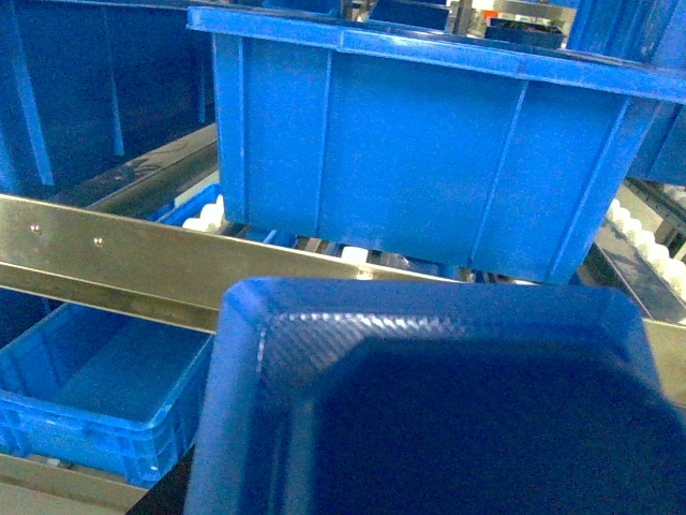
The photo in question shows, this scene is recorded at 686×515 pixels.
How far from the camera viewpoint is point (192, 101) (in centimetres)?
64.6

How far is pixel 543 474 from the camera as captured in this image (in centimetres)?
5.6

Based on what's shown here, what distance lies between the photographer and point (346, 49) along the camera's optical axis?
0.284m

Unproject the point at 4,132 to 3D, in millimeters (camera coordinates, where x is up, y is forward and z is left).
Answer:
(111, 356, 288)

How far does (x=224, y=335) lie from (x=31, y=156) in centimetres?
42.4

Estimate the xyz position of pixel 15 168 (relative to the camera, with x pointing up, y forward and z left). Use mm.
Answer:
(89, 391, 307)

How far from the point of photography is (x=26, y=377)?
74.6cm

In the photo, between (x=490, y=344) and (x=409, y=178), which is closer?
(x=490, y=344)

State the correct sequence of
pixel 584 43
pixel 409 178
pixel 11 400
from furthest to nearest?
pixel 584 43 > pixel 11 400 > pixel 409 178

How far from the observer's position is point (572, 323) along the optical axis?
0.070 meters

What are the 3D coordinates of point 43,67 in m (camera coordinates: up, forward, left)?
(0.168, 0.363, 0.260)

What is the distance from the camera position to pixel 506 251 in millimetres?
358

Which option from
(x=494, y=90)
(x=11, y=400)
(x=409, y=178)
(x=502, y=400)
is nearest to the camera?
(x=502, y=400)

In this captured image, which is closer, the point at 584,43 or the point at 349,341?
the point at 349,341

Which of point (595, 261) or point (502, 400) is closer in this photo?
point (502, 400)

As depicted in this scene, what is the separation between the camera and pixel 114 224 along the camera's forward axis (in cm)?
34.2

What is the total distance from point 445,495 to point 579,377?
27 millimetres

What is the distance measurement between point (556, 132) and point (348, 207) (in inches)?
6.49

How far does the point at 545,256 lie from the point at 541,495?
1.082ft

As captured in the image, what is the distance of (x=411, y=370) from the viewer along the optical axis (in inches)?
2.41

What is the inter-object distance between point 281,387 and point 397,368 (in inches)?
0.68

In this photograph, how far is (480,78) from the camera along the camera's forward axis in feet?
0.954

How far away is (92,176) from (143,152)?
76mm
